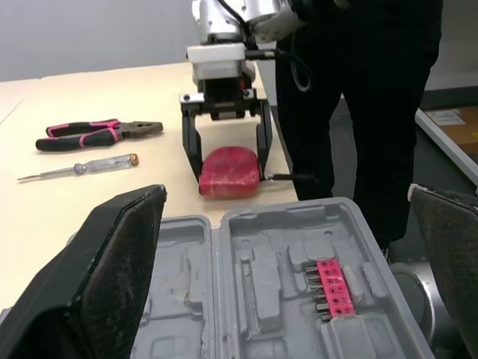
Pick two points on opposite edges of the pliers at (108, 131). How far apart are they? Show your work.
Real span ≈ 15.1 cm
Edges: (37, 140), (161, 126)
Span in the image = √((161 − 37)² + (140 − 126)²) = 125 px
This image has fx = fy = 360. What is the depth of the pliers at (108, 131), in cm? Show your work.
Depth = focal length × real span ÷ span in the image = 360 × 15.1 ÷ 125 = 43.5 cm
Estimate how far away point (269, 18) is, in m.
0.35
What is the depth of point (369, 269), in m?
0.26
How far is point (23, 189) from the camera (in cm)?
38.1
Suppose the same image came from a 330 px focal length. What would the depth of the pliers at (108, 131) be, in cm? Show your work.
Depth = focal length × real span ÷ span in the image = 330 × 15.1 ÷ 125 = 39.9 cm
